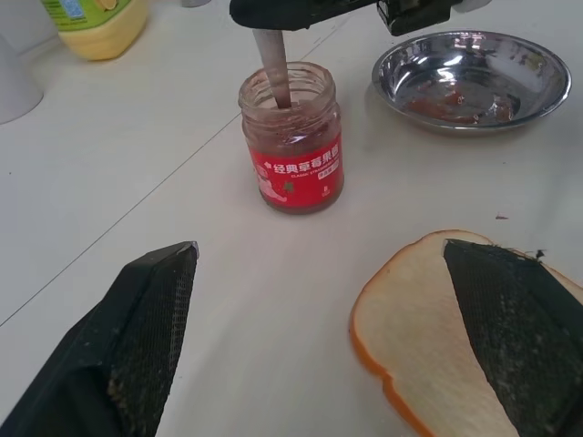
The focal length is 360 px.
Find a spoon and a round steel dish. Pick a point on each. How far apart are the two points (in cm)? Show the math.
Spoon: at (272, 69), depth ≈ 19.7 cm
Round steel dish: at (537, 106), depth ≈ 26.9 cm
Difference in the image plane ≈ 19.7 cm
Depth difference = 26.9 − 19.7 = 7.2 cm
Straight-line distance = √(difference in the image plane² + depth difference²) = √(19.7² + 7.2²) = 21.0 cm
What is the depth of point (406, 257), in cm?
20.1
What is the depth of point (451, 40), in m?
0.321
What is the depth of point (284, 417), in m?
0.170
